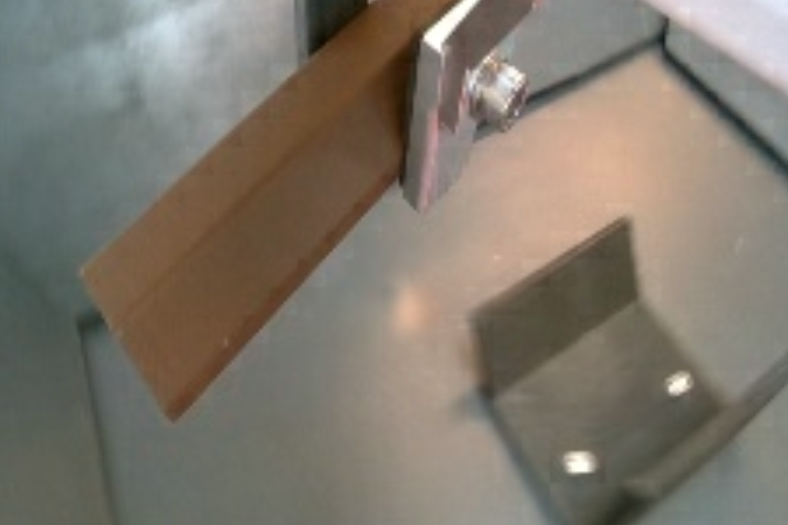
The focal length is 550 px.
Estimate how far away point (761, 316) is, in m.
0.346
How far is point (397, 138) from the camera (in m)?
0.144
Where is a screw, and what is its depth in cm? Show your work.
Position in the image: (499, 89)
Edge pixels: (472, 73), (521, 113)
Span in the image = √((521 - 472)² + (113 - 73)²) = 63 px
Physical span ≈ 1.3 cm
Distance = focal length · physical span / span in the image = 550 · 1.3 / 63 = 11.3 cm
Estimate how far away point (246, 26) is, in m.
0.364
